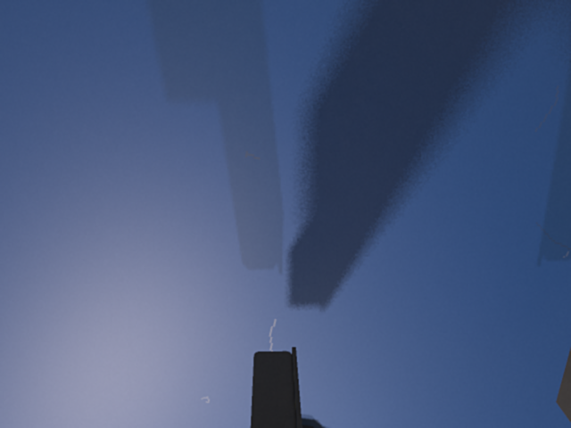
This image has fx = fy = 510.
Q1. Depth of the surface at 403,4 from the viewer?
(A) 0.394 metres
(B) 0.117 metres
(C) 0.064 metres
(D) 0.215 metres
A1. B

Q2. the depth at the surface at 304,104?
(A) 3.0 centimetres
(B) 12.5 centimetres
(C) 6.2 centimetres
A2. B

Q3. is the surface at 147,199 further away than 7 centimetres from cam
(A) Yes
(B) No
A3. A

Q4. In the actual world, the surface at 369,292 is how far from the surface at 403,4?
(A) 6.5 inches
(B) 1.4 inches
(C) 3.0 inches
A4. C

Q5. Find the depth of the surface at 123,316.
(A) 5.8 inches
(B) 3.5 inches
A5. A

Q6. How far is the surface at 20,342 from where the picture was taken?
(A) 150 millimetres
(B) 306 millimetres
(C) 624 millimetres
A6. A

